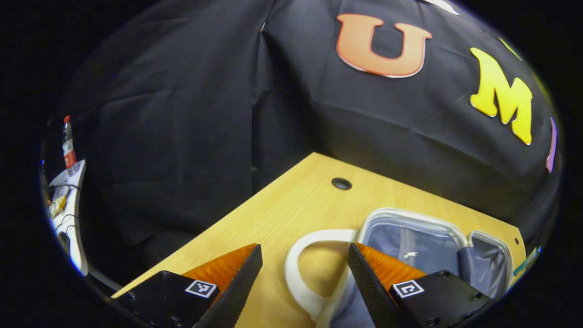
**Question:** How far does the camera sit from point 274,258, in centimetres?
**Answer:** 18.8

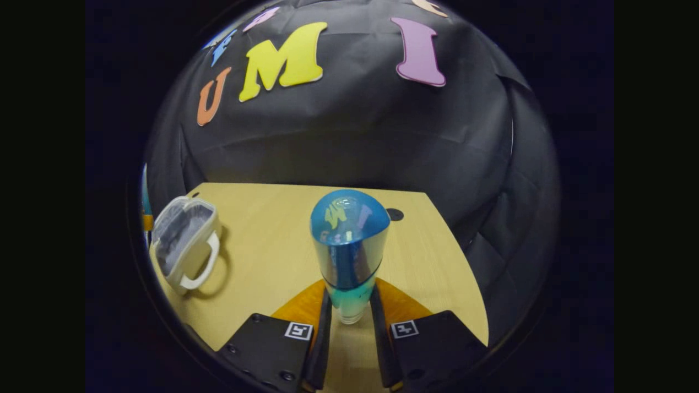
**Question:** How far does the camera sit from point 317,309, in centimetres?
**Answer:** 8.7

